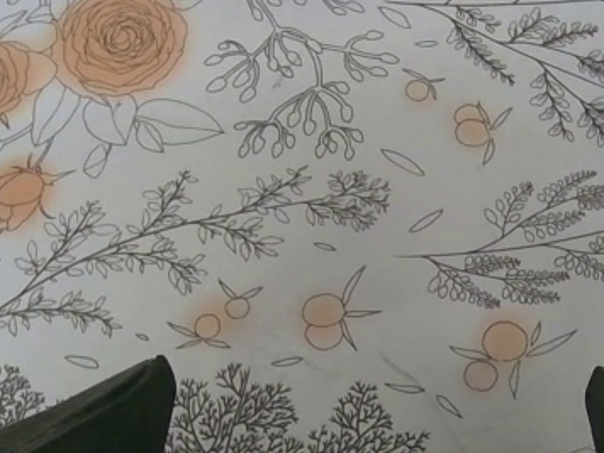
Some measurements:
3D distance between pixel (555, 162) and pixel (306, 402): 0.10 m
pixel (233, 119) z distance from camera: 0.20 m
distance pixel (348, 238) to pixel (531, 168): 0.05 m
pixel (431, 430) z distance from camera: 0.16 m
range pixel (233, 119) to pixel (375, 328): 0.07 m
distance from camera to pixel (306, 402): 0.17 m
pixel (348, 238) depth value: 0.18 m
